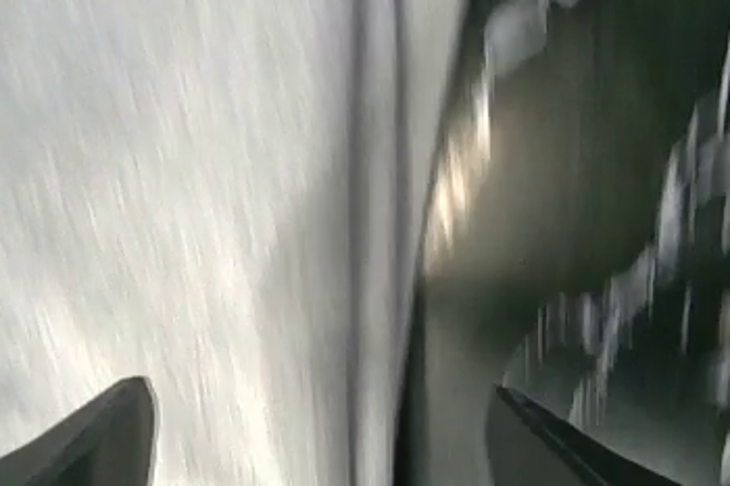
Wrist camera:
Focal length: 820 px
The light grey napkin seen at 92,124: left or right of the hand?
Easy: left.
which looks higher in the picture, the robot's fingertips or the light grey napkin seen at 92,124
In the picture, the light grey napkin seen at 92,124 appears higher than the robot's fingertips.
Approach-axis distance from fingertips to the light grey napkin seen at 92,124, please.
4.0 in more.
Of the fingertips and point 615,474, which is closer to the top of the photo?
The fingertips are closer to the top edge than point 615,474.
